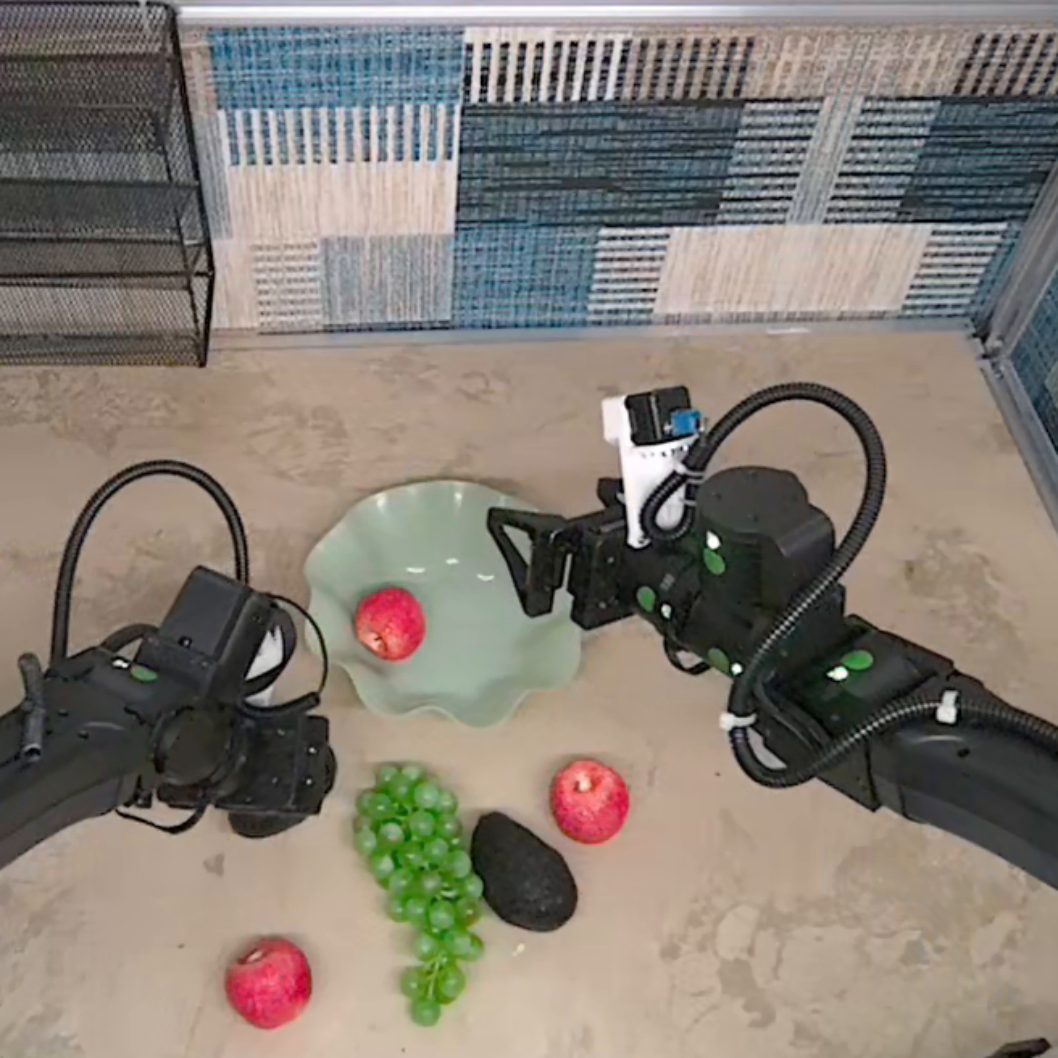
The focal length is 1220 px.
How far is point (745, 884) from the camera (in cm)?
88.6
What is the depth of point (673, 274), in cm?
123.6
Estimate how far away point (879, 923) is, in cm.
86.4
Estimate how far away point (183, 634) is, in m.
0.730
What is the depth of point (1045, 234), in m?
1.165
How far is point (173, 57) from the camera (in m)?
0.967
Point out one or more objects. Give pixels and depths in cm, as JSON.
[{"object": "green grape bunch", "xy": [412, 837], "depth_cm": 86.8}]
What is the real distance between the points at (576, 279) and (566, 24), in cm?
28.2
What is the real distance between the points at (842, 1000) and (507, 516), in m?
0.413
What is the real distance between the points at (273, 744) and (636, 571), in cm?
26.8
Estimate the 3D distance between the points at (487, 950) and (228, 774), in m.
0.239
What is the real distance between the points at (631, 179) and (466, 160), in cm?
15.8
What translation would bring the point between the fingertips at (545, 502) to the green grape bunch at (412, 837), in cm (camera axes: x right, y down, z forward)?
-9.0, 23.9, 3.8
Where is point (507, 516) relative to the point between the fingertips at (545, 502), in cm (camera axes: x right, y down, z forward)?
-3.2, 0.7, -5.1
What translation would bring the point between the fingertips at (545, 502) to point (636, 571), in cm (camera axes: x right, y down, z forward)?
4.0, 3.8, -10.0
